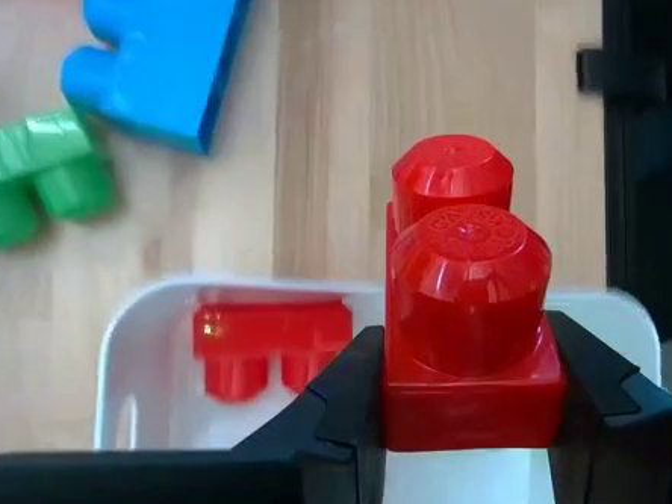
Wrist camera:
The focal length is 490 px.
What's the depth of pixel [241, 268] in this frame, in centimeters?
24 cm from the camera.
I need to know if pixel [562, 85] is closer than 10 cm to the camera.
no
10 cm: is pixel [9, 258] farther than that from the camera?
yes
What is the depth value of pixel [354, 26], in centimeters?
That's 25 cm.
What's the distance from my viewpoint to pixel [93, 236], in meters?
About 0.23 m.
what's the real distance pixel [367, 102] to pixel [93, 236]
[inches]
They're about 6 in apart.
